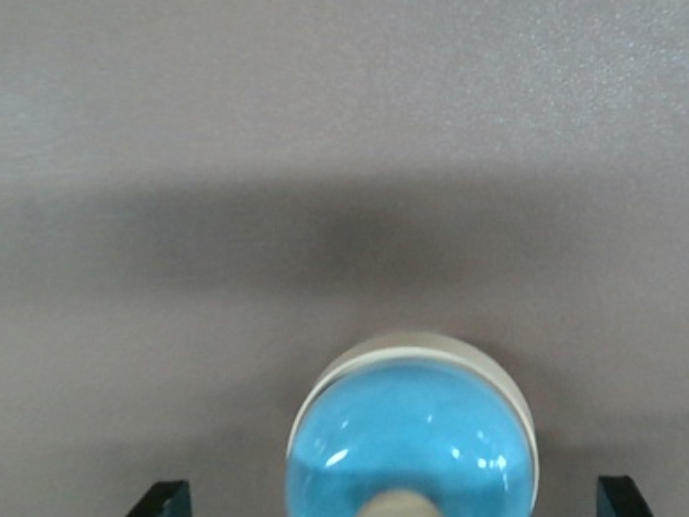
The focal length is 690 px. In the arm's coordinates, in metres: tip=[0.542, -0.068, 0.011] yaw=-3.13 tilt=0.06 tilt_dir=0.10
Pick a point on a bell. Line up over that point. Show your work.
Bell: at (412, 494)
Spot straight below the gripper: (393, 491)
Gap right in the image ≈ 0.007 m
Gap up in the image ≈ 0.012 m
Image right, in the arm's axes = (cos(yaw), sin(yaw)) = (cos(-3.13), sin(-3.13)) = (-1.000, -0.012)
Image up, in the arm's axes = (-sin(yaw), cos(yaw)) = (0.012, -1.000)
Move = gap right × image right + gap up × image up = 0.007 × (-1.000, -0.012) + 0.012 × (0.012, -1.000) = (-0.007, -0.012) m
Goal = tip + move = (0.542, -0.068) + (-0.007, -0.012) = (0.535, -0.080) m
Length of the move = √((-0.007)² + (-0.012)²) = 0.014 m
Already lined up (within 0.02 m)? 0.014 < 0.02, so yes
